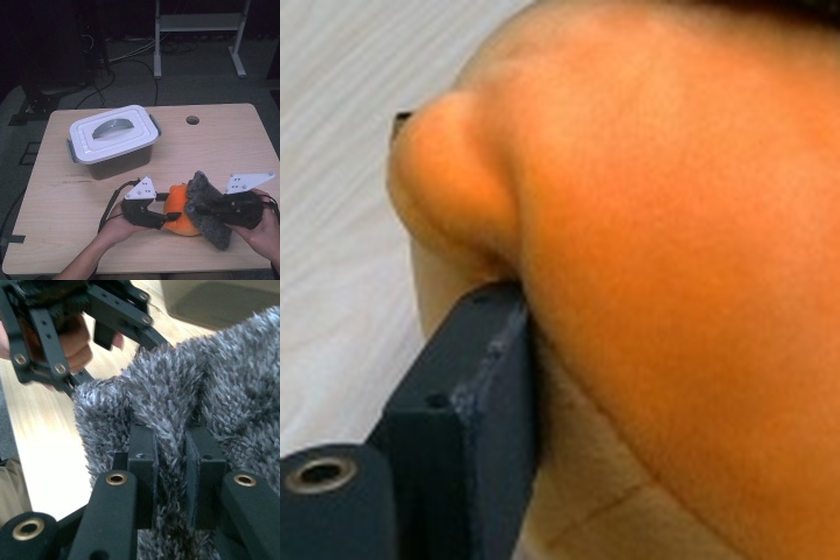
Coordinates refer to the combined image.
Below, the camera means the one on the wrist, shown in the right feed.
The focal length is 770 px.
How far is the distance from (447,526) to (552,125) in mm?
42

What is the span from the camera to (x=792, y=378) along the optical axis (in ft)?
0.259

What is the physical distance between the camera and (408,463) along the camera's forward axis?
0.069 meters

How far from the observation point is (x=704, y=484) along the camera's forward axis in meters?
0.082

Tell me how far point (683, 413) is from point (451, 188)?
3.6cm

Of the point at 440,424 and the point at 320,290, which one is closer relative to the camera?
the point at 440,424

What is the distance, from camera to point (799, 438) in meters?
0.080

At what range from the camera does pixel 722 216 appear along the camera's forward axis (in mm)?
77

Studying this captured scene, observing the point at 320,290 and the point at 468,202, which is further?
the point at 320,290

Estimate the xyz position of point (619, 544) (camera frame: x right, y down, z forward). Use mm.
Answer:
(7, 31, 89)

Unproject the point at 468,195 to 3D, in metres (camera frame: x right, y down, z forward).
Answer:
(-0.010, -0.010, 0.089)

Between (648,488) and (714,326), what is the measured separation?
20 mm

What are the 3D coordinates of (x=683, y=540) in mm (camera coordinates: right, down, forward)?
(14, 29, 85)

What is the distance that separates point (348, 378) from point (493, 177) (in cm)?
14.2

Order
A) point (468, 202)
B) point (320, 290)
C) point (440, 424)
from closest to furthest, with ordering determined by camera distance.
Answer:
point (440, 424) < point (468, 202) < point (320, 290)

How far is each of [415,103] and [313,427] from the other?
0.149 metres

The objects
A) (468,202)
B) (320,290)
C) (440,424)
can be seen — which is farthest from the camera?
(320,290)

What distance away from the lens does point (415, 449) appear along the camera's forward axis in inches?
2.70

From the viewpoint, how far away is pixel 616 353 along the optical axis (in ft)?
0.273

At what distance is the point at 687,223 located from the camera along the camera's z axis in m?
0.078

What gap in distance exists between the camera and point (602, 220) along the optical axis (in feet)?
0.261
